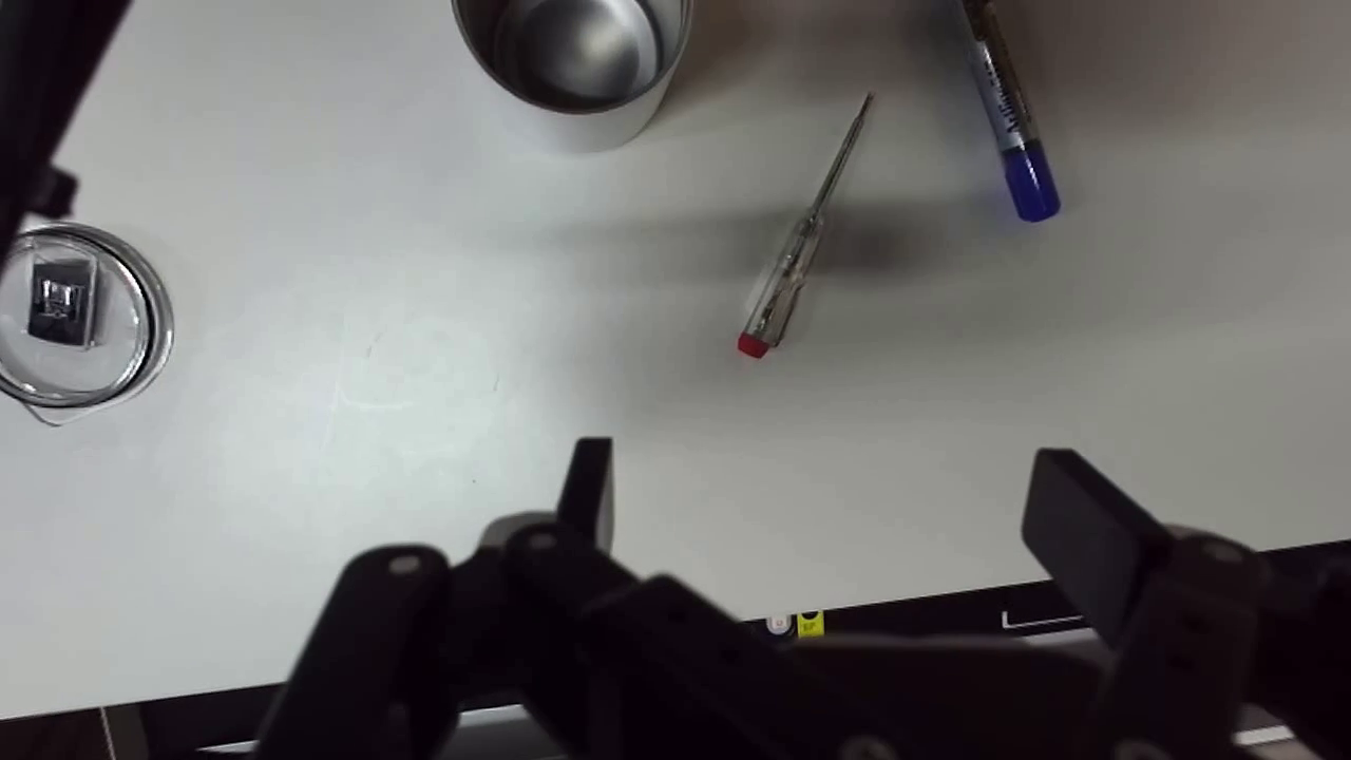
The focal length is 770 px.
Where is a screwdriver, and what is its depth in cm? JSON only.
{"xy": [762, 336], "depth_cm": 39.1}
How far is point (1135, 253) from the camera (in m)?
0.411
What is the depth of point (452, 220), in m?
0.368
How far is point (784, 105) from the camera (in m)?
0.378
